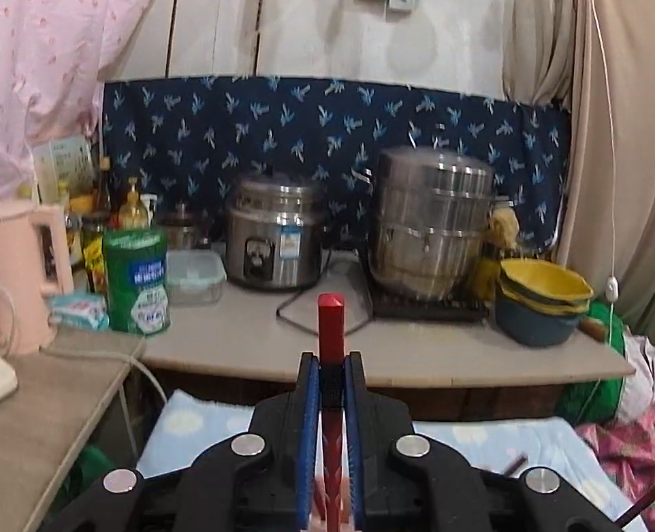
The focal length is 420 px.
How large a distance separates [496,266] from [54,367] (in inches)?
39.84

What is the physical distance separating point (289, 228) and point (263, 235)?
0.193 feet

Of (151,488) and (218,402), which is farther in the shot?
(218,402)

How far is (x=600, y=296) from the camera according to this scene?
122.3cm

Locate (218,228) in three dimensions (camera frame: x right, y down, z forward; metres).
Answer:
(-0.313, -0.106, 1.177)

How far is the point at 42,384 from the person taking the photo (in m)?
0.52

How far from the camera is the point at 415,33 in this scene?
3.775ft

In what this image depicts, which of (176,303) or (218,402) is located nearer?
(218,402)

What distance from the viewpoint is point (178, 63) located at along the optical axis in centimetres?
114.5

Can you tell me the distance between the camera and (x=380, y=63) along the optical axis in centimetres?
118.0

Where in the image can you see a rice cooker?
(276,242)

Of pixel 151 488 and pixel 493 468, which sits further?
pixel 493 468

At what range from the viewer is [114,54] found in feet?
3.27

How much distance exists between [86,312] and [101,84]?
749 millimetres

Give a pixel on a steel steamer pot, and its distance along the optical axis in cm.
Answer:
[432, 228], 85.5 cm

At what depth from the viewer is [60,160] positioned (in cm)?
93.6

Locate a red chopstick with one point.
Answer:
(330,320)

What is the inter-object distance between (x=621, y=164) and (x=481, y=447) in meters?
0.98

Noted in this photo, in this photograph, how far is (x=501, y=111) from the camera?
44.47 inches

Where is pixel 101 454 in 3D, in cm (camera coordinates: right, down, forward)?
(-43.7, 36.9, 66.9)
